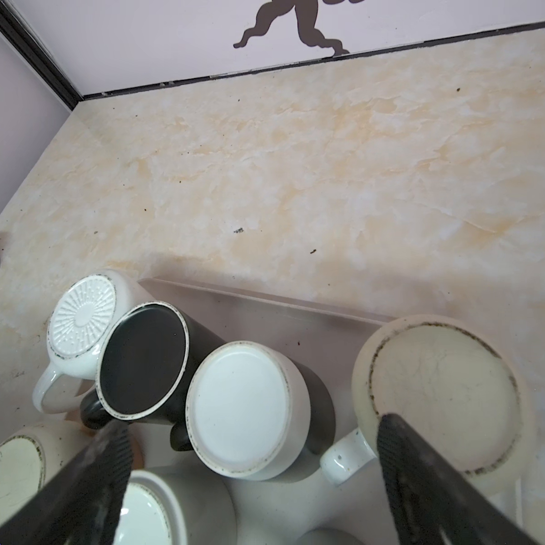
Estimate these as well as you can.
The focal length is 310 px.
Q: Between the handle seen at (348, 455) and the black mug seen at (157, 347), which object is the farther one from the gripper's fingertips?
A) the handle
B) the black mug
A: B
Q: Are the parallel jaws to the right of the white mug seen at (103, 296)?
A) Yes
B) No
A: A
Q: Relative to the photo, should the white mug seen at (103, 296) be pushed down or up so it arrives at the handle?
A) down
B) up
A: A
